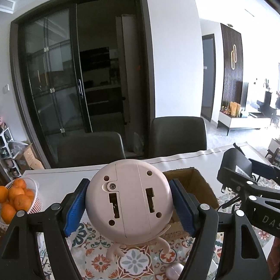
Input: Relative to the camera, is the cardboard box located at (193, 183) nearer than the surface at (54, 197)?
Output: yes
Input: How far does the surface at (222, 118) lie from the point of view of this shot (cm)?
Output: 232.7 centimetres
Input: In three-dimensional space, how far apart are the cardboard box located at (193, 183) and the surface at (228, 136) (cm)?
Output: 251.7 centimetres
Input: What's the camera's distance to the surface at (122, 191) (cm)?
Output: 8.9 centimetres
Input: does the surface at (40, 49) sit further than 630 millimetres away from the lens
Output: yes
